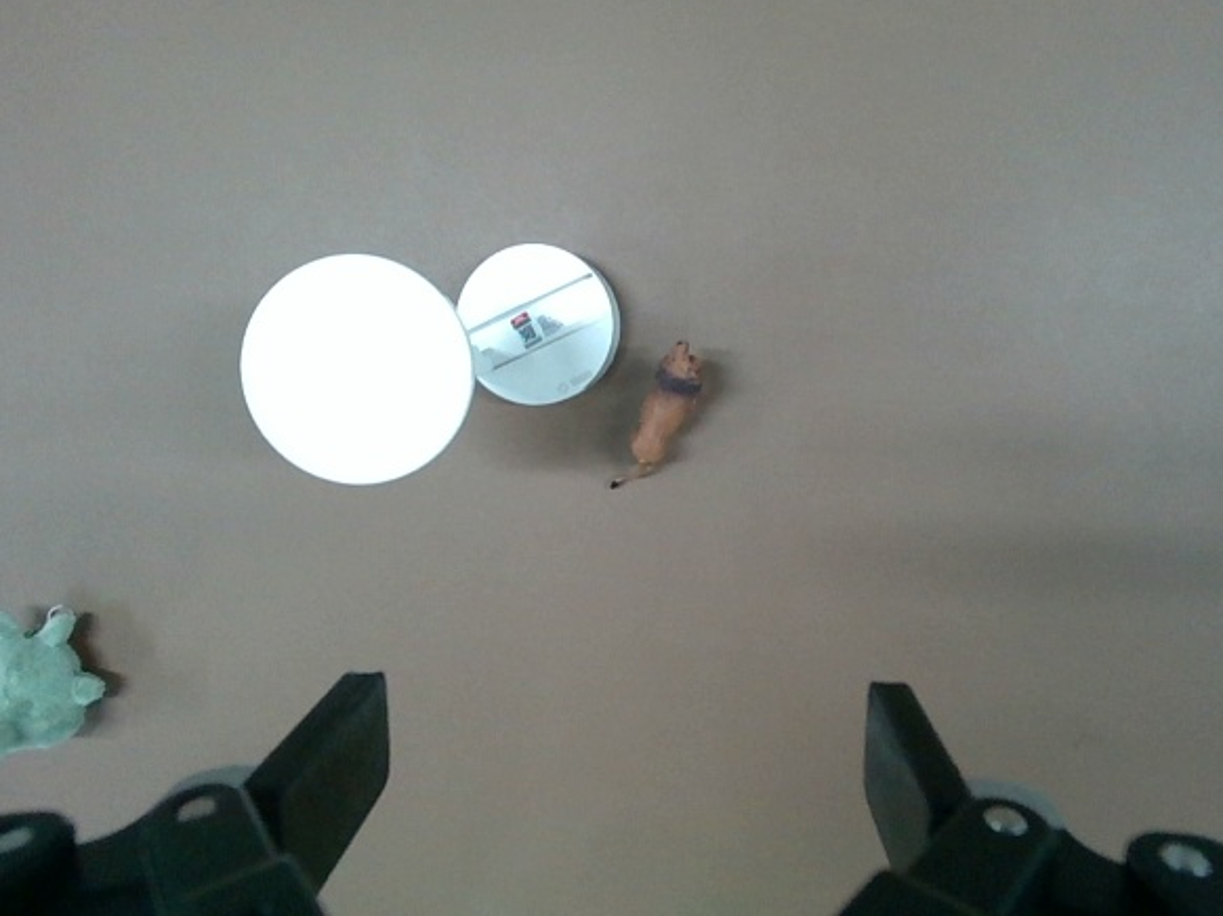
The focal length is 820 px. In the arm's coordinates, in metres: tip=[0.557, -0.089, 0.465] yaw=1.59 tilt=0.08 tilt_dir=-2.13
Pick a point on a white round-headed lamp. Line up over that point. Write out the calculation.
White round-headed lamp: at (358, 354)
Where the gripper would land: (706, 472)
Offset right in the picture ≈ -0.167 m
Offset up in the picture ≈ 0.088 m
Picture right, in the arm's axes = (cos(yaw), sin(yaw)) = (cos(1.59), sin(1.59)) = (-0.019, 1.000)
Picture up, in the arm's axes = (-sin(yaw), cos(yaw)) = (-1.000, -0.019)
Move = offset right * picture right + offset up * picture up = -0.167 * (-0.019, 1.000) + 0.088 * (-1.000, -0.019) = (-0.085, -0.169) m
Goal = tip + move = (0.557, -0.089) + (-0.085, -0.169) = (0.472, -0.258) m
Length of the move = sqrt((-0.085)^2 + (-0.169)^2) = 0.189 m
Lined up before the move (within 0.02 m)? 0.189 >= 0.02, so no
